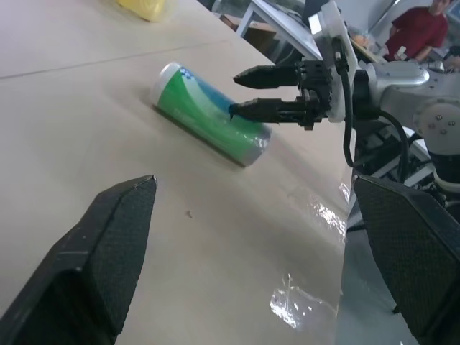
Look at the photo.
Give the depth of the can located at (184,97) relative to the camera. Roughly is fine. 305 millimeters
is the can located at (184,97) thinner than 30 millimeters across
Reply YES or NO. NO
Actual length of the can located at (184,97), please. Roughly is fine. 140 millimeters
